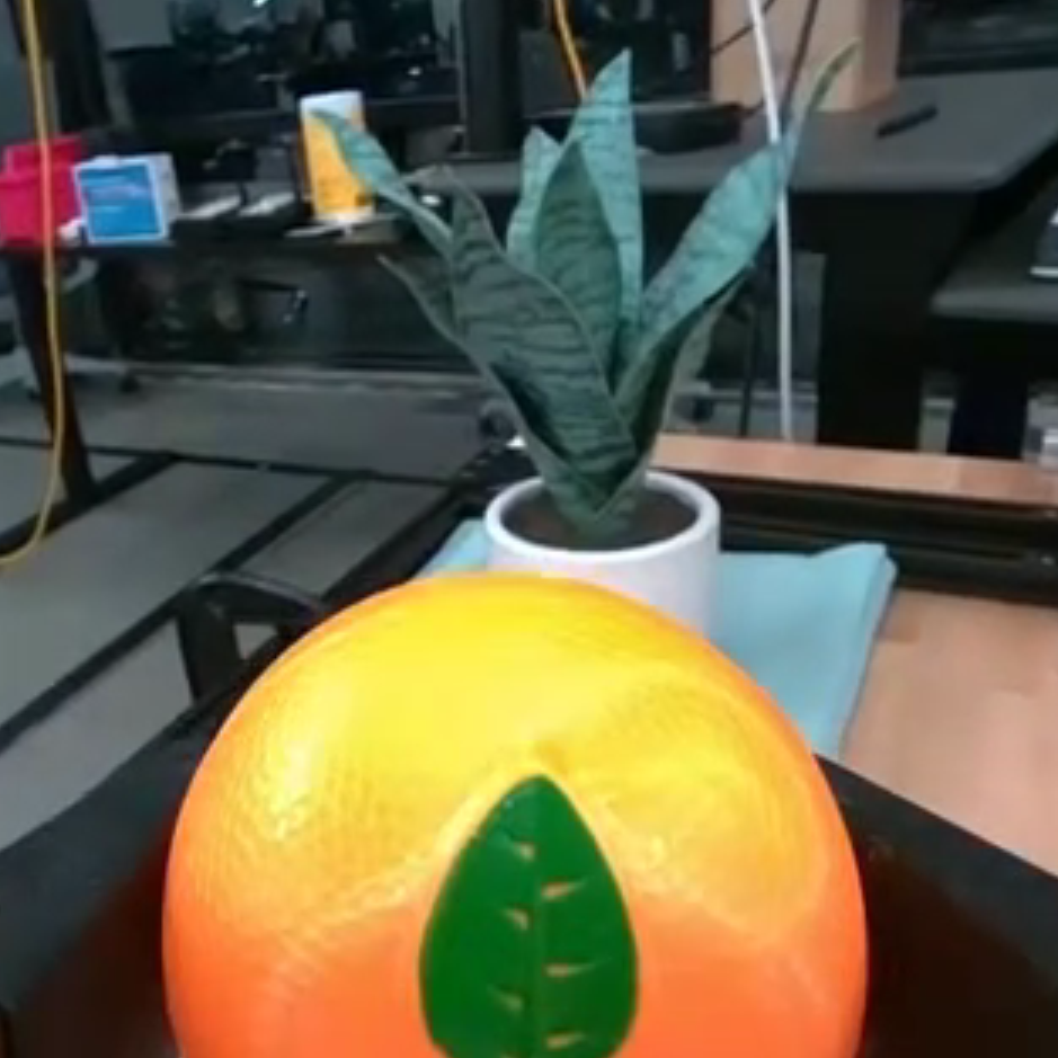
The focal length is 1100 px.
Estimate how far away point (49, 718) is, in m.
2.036
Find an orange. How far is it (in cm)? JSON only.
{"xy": [518, 880], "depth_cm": 6.9}
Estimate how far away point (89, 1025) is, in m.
0.071
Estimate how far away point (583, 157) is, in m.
0.373
